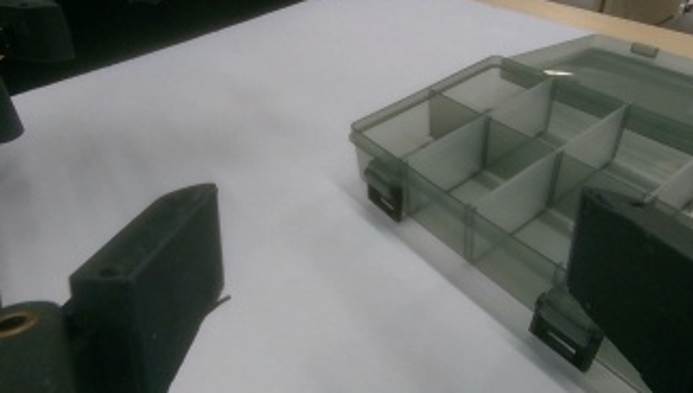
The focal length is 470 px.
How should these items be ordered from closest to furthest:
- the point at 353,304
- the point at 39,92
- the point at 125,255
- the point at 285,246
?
the point at 125,255
the point at 353,304
the point at 285,246
the point at 39,92

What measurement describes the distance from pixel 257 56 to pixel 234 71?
3.6 cm

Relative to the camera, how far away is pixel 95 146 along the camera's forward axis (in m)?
0.371

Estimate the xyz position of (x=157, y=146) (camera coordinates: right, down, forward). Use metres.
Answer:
(-0.146, -0.039, 0.360)

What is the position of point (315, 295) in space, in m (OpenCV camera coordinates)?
(-0.015, 0.050, 0.236)

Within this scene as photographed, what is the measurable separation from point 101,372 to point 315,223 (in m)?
0.213

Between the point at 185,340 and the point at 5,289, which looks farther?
the point at 5,289

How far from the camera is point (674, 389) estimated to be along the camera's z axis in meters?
0.070

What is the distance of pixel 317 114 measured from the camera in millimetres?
369

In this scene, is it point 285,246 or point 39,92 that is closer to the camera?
point 285,246

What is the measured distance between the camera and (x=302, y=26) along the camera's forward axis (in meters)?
0.510

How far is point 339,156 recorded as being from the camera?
1.061ft

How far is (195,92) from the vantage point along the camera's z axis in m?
0.419

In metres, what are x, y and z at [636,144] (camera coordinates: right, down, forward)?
(0.171, -0.031, 0.270)

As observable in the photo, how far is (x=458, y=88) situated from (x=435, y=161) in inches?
3.21

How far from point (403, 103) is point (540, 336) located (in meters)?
0.155

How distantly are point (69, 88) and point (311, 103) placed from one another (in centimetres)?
25.3

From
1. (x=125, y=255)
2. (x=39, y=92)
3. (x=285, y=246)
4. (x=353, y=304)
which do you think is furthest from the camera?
(x=39, y=92)

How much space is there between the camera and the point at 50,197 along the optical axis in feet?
1.072

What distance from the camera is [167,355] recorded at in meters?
0.070

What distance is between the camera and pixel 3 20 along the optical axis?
0.610ft

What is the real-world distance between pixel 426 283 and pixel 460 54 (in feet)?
0.862

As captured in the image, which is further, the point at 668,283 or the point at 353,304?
the point at 353,304
